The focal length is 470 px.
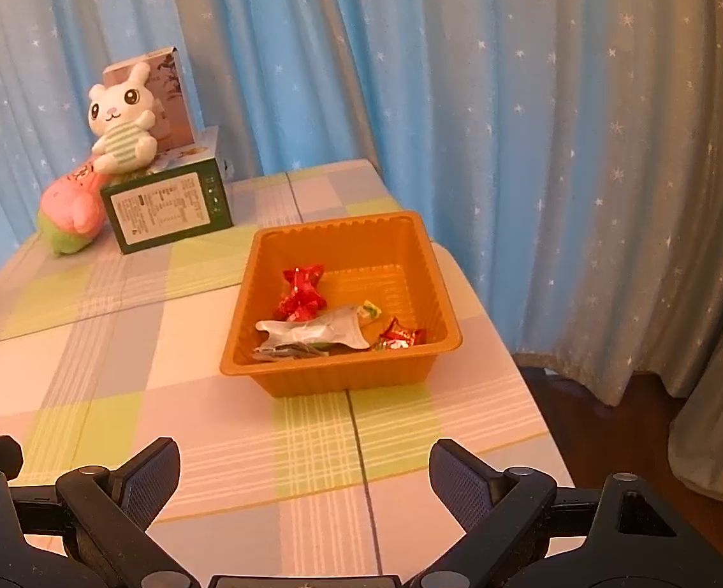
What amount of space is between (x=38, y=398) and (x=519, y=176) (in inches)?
40.84

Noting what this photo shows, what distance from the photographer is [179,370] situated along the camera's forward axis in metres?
0.510

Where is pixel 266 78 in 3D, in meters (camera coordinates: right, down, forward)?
(-0.195, -0.477, 0.965)

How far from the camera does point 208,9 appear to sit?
791 mm

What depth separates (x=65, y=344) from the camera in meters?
0.566

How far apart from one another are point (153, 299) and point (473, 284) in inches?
31.61

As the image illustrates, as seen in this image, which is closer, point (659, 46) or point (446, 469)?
point (446, 469)

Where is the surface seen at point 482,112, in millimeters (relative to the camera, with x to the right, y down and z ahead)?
(260, -380, 934)

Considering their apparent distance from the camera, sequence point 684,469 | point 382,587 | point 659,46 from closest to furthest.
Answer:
1. point 382,587
2. point 659,46
3. point 684,469

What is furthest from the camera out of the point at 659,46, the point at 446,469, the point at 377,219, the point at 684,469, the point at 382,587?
the point at 684,469

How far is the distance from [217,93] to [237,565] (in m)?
0.877

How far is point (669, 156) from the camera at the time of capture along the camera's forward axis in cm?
88.7

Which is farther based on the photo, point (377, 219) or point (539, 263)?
point (539, 263)

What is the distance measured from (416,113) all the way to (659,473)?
1162 mm

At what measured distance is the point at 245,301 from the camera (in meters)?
0.491

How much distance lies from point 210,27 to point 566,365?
1.321 metres

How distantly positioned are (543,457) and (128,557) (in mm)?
383

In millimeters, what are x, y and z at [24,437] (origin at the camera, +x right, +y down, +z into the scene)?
(-382, 160, 430)

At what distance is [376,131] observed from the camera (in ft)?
3.304

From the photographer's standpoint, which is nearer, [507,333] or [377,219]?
[377,219]

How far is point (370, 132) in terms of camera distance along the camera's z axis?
946 mm

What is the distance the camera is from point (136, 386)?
0.492 metres

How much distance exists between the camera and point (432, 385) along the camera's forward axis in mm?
458
